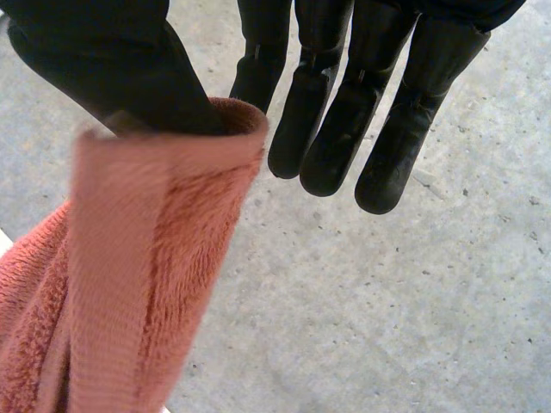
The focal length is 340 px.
The distance between the lens and point [287, 218] is 58.8 cm.
The straight-line distance between point [517, 94] and point [460, 391] is 50.7 cm.
In camera coordinates, point [460, 269] has a depth of 54.6 cm.
From the lens, point [306, 281] is about 56.6 cm away.
